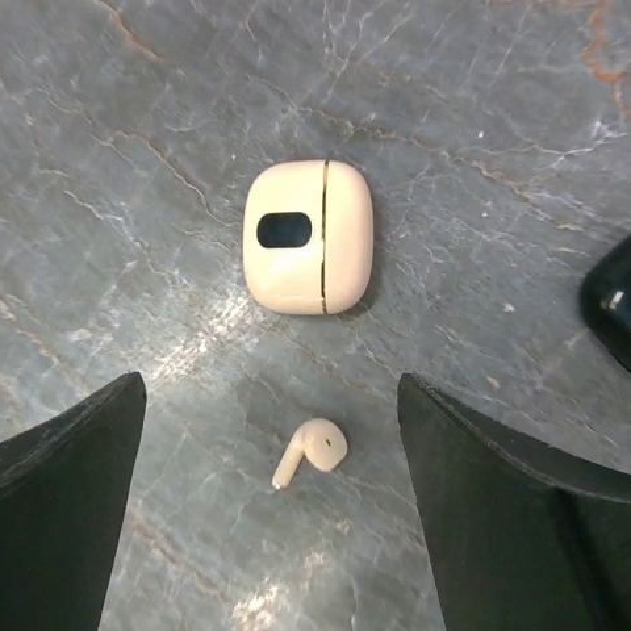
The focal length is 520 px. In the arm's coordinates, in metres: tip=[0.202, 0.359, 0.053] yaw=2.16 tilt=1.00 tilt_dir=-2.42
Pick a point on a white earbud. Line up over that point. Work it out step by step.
White earbud: pixel (320, 439)
Spot straight below the gripper: (294, 385)
Error right in the image ≈ 0.011 m
Error up in the image ≈ -0.018 m
Image right, in the arm's axes = (cos(yaw), sin(yaw)) = (cos(2.16), sin(2.16)) = (-0.556, 0.831)
Image up, in the arm's axes = (-sin(yaw), cos(yaw)) = (-0.831, -0.556)
Move = error right * image right + error up * image up = 0.011 * (-0.556, 0.831) + (-0.018) * (-0.831, -0.556) = (0.009, 0.019) m
Target = tip + move = (0.202, 0.359) + (0.009, 0.019) = (0.211, 0.378) m
Distance to move = sqrt(0.009^2 + 0.019^2) = 0.021 m
Lined up already (within 0.02 m)? 0.021 >= 0.02, so no
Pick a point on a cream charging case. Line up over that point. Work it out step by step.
Cream charging case: pixel (308, 226)
Spot straight below the gripper: (294, 385)
Error right in the image ≈ 0.010 m
Error up in the image ≈ 0.052 m
Image right, in the arm's axes = (cos(yaw), sin(yaw)) = (cos(2.16), sin(2.16)) = (-0.556, 0.831)
Image up, in the arm's axes = (-sin(yaw), cos(yaw)) = (-0.831, -0.556)
Move = error right * image right + error up * image up = 0.010 * (-0.556, 0.831) + 0.052 * (-0.831, -0.556) = (-0.049, -0.021) m
Target = tip + move = (0.202, 0.359) + (-0.049, -0.021) = (0.153, 0.338) m
Distance to move = sqrt((-0.049)^2 + (-0.021)^2) = 0.053 m
Lined up already (within 0.02 m)? 0.053 >= 0.02, so no
